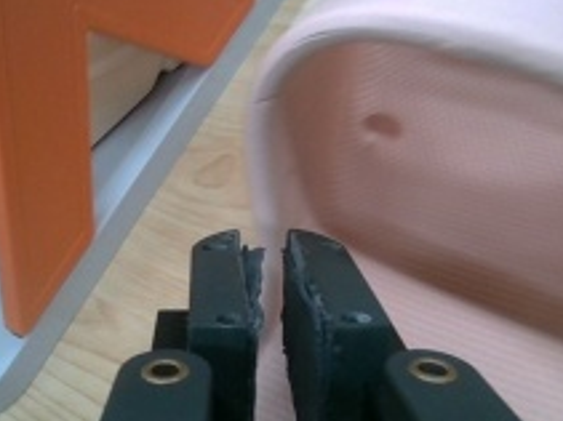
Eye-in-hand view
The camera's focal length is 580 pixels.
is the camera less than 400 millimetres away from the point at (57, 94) yes
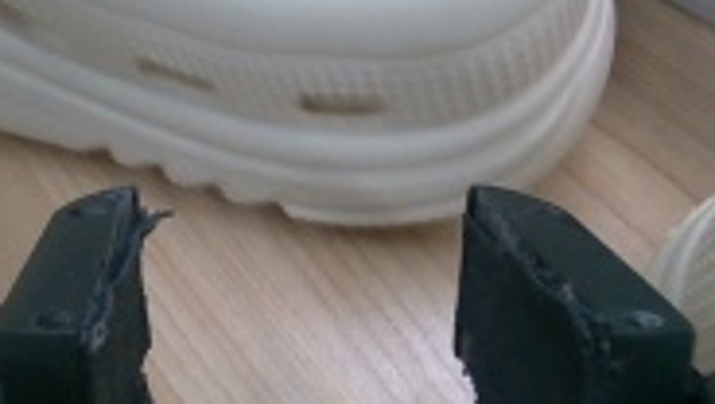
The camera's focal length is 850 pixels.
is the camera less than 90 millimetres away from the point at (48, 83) no
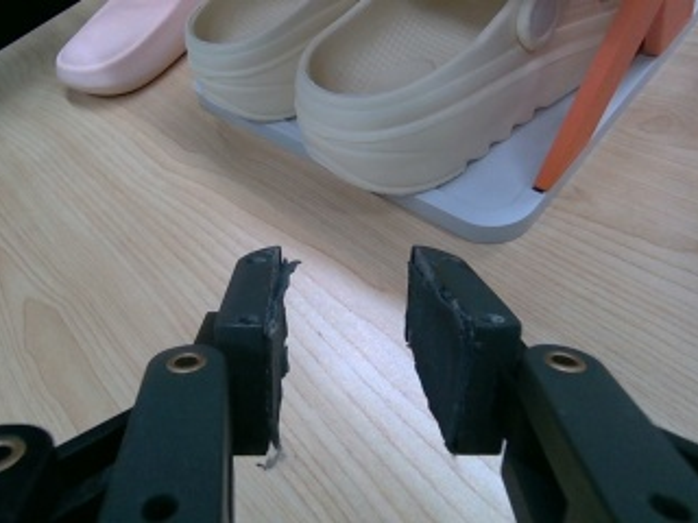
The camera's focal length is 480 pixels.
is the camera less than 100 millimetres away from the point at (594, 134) no
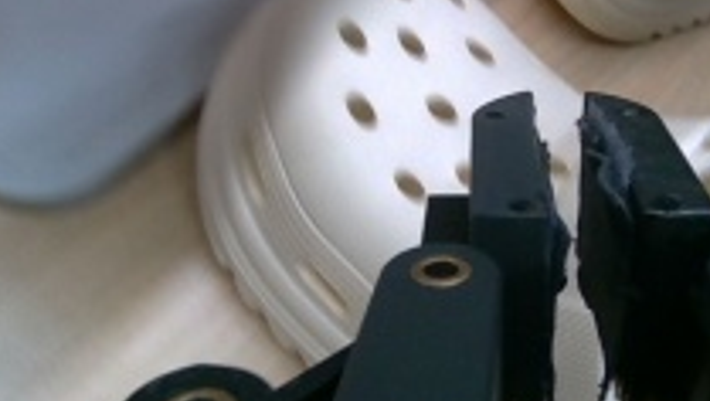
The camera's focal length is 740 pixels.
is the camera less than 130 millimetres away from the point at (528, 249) yes
